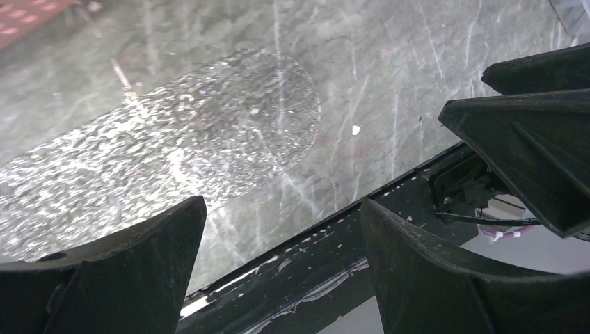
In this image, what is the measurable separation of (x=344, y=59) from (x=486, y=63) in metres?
0.182

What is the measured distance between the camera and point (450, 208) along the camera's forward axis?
14.25 inches

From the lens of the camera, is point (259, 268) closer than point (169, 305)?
No

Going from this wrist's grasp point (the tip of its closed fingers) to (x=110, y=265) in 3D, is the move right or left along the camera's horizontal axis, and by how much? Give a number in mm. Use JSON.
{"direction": "left", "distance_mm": 39}

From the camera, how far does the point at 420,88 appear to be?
1.057 feet

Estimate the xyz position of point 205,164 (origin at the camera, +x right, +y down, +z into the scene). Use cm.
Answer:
(-8.0, -0.4, 27.2)

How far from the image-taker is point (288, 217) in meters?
0.310

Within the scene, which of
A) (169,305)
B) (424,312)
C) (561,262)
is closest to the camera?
(424,312)

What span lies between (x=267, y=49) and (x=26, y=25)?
0.176 m

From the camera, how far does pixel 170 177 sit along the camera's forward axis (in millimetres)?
266

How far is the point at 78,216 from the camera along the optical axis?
0.824ft

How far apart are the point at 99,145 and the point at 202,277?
0.153 meters

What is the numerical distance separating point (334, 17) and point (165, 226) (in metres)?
0.251

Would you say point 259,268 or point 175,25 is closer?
point 175,25

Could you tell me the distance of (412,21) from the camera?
0.992 ft

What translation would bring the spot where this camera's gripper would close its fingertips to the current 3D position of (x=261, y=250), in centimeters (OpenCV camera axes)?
(-2.7, 6.7, 16.0)

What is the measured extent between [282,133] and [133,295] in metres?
0.217

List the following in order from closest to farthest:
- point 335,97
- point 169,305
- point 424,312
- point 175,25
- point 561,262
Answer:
point 424,312, point 169,305, point 175,25, point 335,97, point 561,262

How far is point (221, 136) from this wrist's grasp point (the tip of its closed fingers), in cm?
14.4

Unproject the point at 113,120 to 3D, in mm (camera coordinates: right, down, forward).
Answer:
(-147, -40, 243)

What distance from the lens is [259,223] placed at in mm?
302

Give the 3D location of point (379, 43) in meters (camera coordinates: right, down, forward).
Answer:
(0.085, -0.125, 0.297)

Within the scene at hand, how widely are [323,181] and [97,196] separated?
0.206 m

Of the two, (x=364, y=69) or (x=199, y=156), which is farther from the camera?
(x=364, y=69)

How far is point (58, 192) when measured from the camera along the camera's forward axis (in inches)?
9.55

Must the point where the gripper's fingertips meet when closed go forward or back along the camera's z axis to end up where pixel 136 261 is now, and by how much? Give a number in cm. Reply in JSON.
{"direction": "back", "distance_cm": 6.4}

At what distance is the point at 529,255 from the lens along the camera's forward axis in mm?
439
